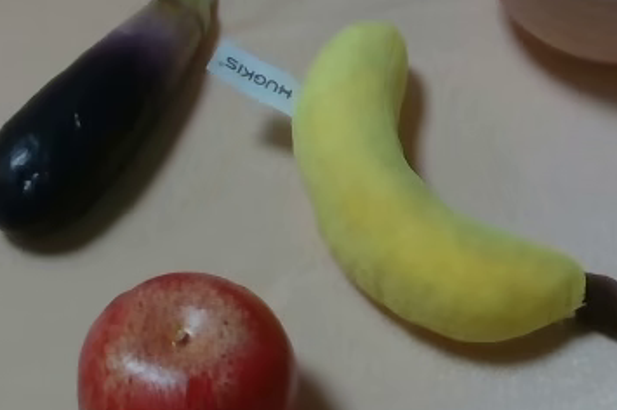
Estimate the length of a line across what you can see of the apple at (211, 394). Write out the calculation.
True size: about 6.9 cm
Edges: (79, 394), (294, 394)
Size in pixels = 294 - 79 = 215 px
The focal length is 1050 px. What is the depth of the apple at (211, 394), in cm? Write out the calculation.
Distance = focal length * true size / size in pixels = 1050 * 6.9 / 215 = 33.7 cm
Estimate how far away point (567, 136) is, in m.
0.467
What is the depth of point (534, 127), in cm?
46.9
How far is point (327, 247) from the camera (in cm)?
44.0
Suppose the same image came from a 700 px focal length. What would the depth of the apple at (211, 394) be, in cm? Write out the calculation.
Distance = focal length * true size / size in pixels = 700 * 6.9 / 215 = 22.5 cm
